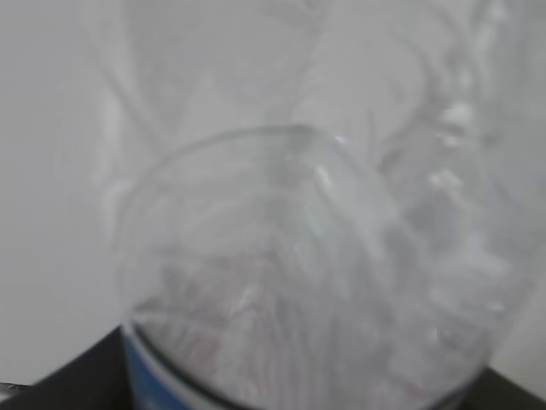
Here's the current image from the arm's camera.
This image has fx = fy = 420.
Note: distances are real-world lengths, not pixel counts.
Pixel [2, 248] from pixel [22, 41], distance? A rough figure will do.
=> 11 cm
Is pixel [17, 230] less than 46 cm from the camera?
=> Yes
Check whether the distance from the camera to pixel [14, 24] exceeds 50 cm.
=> No
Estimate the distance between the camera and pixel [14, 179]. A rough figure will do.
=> 23 cm
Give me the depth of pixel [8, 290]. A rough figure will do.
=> 23 cm
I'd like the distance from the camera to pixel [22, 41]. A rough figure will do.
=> 23 cm
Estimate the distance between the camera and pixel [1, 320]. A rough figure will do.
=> 23 cm
